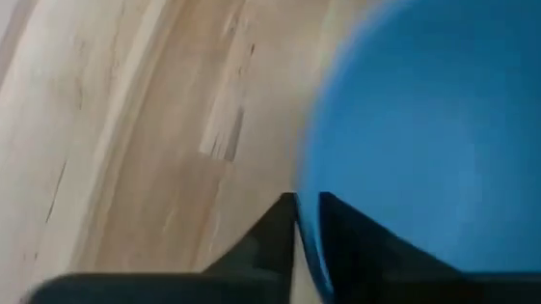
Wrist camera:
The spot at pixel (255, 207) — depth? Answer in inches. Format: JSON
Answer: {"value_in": 6.1}
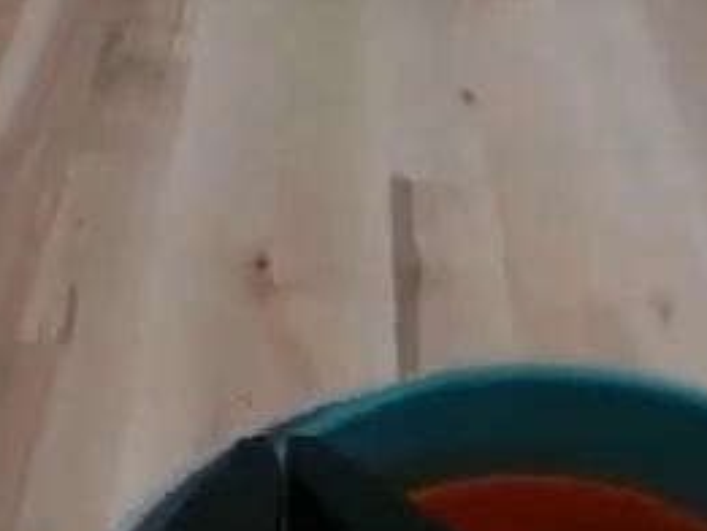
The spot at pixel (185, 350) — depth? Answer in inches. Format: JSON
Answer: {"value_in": 12.1}
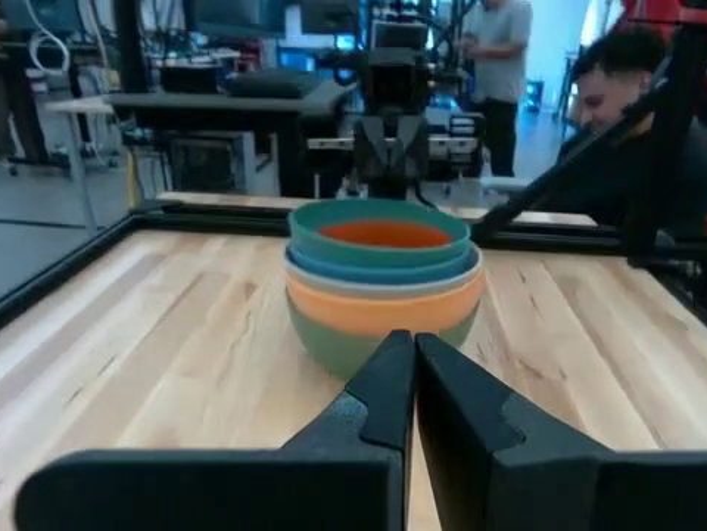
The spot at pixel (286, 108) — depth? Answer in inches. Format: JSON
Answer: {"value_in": 37.3}
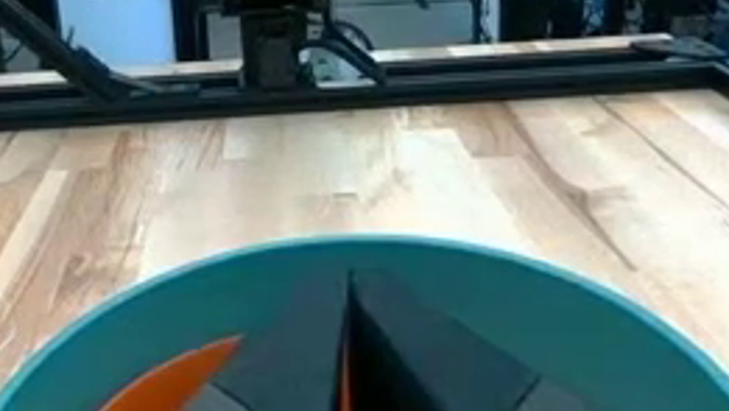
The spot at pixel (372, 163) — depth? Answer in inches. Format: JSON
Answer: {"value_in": 25.7}
